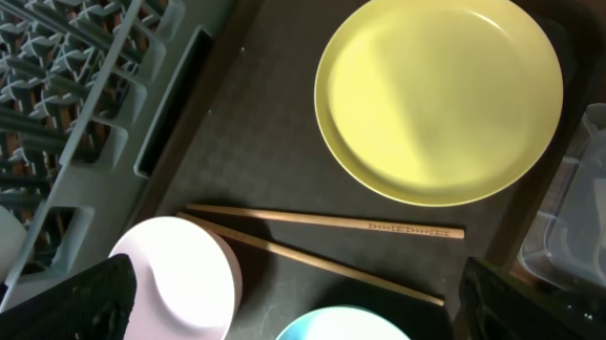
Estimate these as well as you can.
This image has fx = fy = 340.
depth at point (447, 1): 28.9 centimeters.
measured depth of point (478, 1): 28.2 centimeters.
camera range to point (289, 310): 29.4 centimeters.
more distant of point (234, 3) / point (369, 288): Point (234, 3).
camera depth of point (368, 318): 26.3 centimeters.
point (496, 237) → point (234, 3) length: 31.5 centimeters.
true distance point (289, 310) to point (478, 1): 30.4 centimeters.
